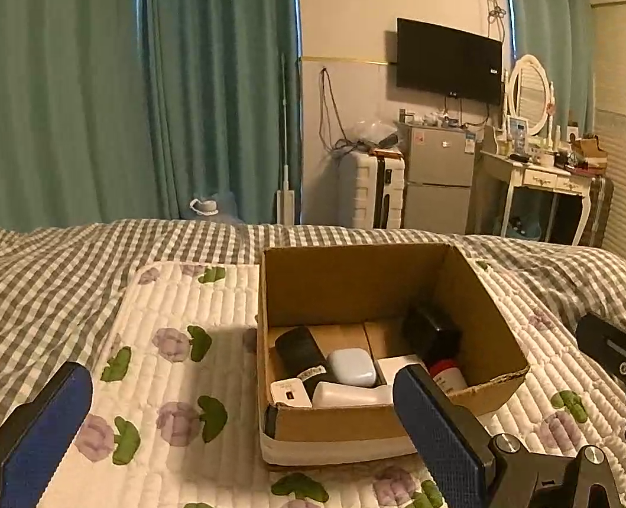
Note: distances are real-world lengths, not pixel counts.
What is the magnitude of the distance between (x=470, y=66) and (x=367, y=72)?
0.667 metres

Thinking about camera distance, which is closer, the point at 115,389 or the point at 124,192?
the point at 115,389

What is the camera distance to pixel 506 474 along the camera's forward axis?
59 mm

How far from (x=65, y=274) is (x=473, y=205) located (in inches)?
88.89

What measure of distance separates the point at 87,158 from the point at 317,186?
53.57 inches

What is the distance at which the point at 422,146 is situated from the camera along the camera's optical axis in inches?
69.63

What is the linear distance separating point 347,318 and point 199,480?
0.818ft

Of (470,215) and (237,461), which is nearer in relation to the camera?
(237,461)

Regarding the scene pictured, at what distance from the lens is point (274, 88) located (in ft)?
6.626

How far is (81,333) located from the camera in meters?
0.300

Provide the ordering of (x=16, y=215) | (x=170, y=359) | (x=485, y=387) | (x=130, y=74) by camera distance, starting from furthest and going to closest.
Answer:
(x=130, y=74) → (x=16, y=215) → (x=170, y=359) → (x=485, y=387)

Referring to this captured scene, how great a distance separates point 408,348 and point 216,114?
2010 millimetres

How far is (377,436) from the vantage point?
24.1 centimetres

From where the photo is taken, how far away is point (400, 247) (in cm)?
38.5

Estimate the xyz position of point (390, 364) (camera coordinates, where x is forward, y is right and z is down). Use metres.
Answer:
(0.356, 0.082, 0.111)

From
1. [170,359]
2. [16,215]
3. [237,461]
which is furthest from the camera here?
[16,215]

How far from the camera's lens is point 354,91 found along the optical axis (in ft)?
6.558

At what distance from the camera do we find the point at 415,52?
185.0 cm

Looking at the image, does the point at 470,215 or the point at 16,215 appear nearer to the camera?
the point at 16,215

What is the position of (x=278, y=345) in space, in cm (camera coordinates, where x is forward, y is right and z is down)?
(38.0, -3.5, 9.7)

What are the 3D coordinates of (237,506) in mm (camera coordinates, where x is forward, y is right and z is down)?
(234, -50, 201)

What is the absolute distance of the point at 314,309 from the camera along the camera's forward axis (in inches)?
16.21
